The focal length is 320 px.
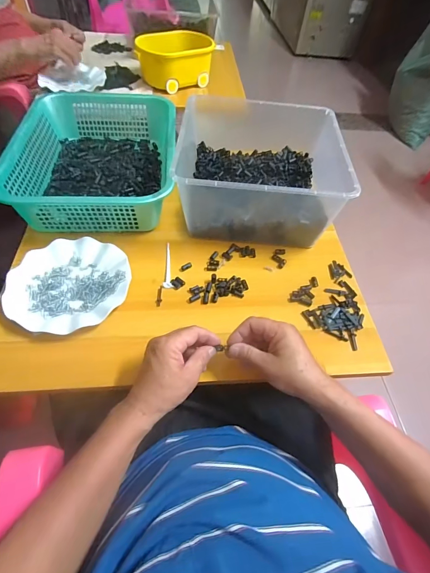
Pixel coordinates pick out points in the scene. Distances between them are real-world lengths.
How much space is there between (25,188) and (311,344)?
0.584 m

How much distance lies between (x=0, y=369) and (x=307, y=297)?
1.528 ft

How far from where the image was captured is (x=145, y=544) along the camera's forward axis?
277 millimetres

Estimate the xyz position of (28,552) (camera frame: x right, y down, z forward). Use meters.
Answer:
(-0.165, 0.235, 0.281)

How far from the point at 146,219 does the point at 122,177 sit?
0.137 m

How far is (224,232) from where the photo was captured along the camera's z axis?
23.55 inches

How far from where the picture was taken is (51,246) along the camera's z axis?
0.548 metres

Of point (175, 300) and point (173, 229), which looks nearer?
point (175, 300)

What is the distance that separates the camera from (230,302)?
20.62 inches

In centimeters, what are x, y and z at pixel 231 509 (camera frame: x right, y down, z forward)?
(1.5, 19.9, 28.2)

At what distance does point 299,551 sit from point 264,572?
0.033 m

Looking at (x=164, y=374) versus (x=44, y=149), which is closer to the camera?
(x=164, y=374)

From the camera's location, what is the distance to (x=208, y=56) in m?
0.960

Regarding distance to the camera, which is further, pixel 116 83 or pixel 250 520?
pixel 116 83

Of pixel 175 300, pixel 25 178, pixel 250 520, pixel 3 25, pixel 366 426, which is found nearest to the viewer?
pixel 250 520

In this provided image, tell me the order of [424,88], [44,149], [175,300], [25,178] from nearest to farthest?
[175,300]
[25,178]
[44,149]
[424,88]

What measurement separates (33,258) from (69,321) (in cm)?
14.5

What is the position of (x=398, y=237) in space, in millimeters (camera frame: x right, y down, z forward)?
(971, -258, 1685)

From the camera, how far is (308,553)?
25.0 centimetres

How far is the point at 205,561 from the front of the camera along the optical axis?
0.812 feet

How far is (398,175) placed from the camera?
64.00 inches

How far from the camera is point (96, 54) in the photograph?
3.605 ft

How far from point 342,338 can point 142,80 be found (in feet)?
3.127
